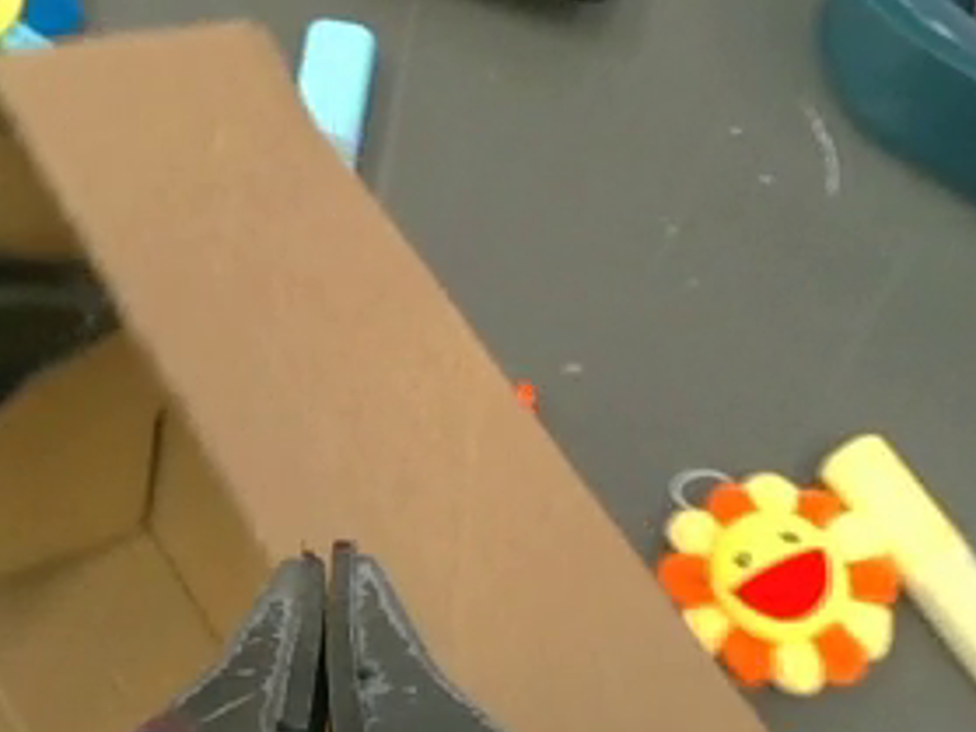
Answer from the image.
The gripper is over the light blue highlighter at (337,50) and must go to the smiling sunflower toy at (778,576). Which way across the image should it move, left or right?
Right
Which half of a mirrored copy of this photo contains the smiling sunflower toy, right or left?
Left
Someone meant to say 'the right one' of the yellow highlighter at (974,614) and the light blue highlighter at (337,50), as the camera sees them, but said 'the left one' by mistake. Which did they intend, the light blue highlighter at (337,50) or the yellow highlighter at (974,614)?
The yellow highlighter
